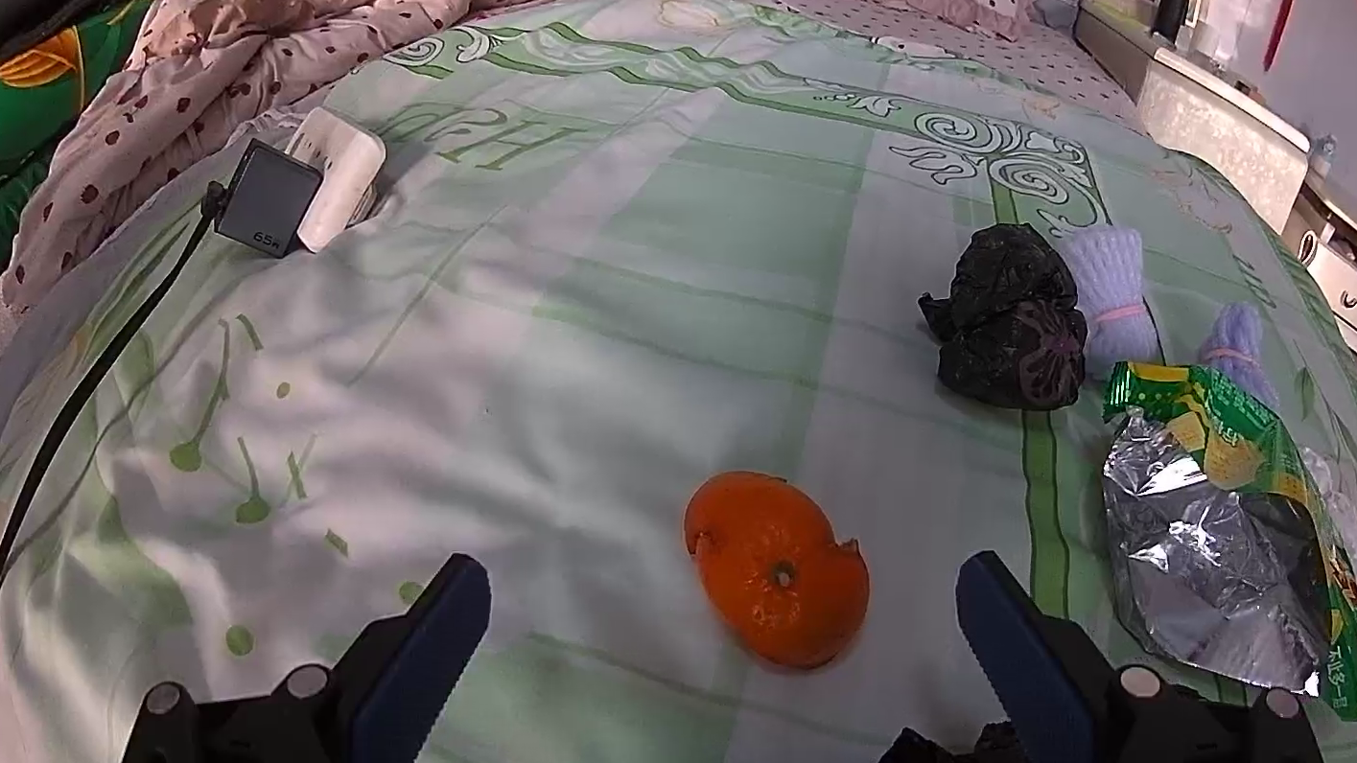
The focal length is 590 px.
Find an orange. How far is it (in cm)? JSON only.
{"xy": [789, 588], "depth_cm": 14.1}
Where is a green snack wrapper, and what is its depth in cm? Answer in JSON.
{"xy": [1210, 414], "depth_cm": 15.7}
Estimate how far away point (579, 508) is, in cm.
18.9
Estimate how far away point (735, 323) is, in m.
0.251
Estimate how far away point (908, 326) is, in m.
0.260
